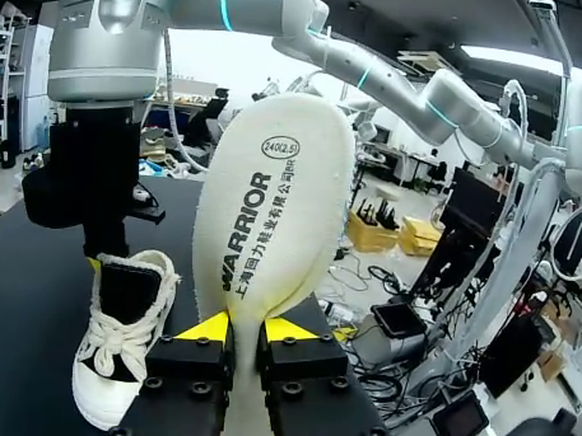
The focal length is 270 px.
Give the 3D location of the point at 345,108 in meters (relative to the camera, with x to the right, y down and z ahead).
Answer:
(0.332, -0.625, 1.447)

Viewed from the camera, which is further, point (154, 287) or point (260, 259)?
point (154, 287)

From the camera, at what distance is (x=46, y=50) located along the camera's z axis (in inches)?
79.39

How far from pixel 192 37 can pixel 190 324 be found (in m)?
4.97

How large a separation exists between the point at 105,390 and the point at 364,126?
1953mm

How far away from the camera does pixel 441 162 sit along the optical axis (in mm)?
5879

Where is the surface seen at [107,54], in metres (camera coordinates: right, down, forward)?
(-0.117, -0.112, 0.123)

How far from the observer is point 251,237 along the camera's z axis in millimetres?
112

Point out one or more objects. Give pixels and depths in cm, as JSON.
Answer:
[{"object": "shoe", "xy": [125, 338], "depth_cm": 20.0}, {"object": "insole", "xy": [274, 216], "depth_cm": 11.2}]

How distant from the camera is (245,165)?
0.12 metres

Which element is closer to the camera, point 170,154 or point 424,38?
point 170,154

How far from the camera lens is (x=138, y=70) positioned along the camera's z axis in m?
0.15

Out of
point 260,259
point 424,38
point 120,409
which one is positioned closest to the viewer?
point 260,259

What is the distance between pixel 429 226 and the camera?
2.91 metres

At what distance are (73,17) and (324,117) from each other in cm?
18.0

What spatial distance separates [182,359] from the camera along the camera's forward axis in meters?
0.07

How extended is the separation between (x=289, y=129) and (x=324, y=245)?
5.4 centimetres

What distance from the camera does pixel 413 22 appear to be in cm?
339.1
